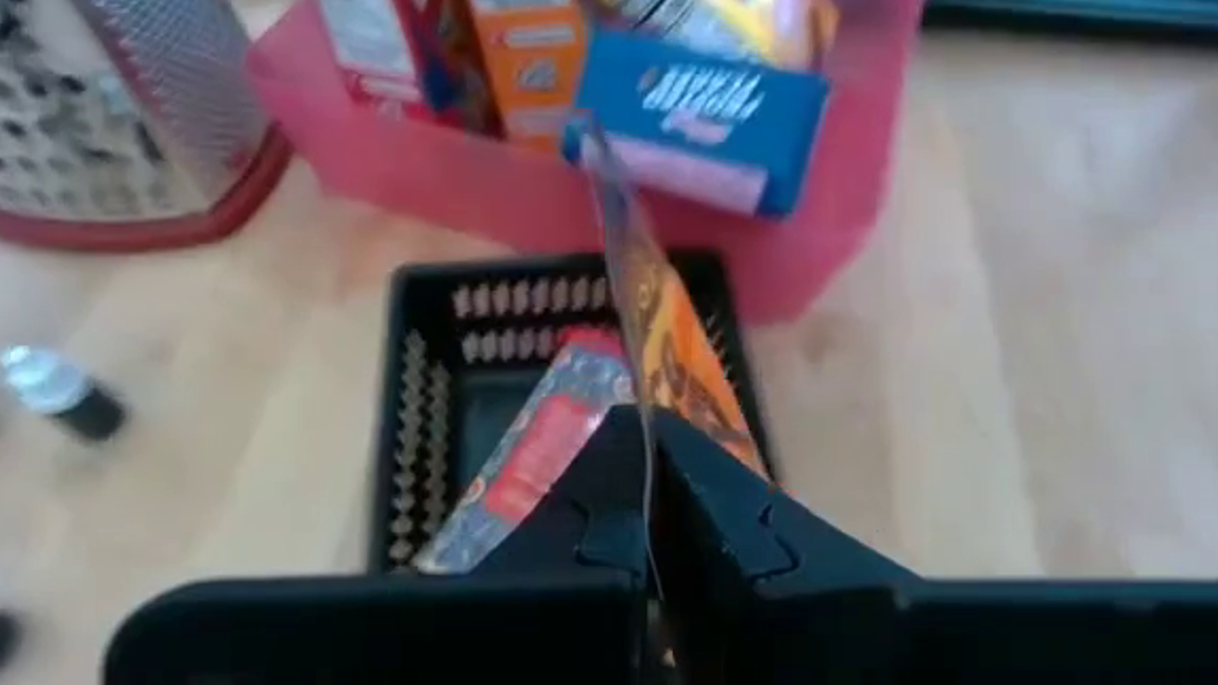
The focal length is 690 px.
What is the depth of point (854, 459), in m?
0.246
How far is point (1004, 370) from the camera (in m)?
0.266
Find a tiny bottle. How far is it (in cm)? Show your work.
Position in the image: (54, 387)
Endpoints: (0, 356), (118, 427)
Size in pixels = √((118 − 0)² + (427 − 356)²) = 138 px
True size ≈ 4.6 cm
Distance from the camera = focal length × true size / size in pixels = 690 × 4.6 / 138 = 23.0 cm
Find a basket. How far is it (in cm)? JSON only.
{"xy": [482, 314], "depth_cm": 24.2}
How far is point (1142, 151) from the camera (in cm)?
33.2
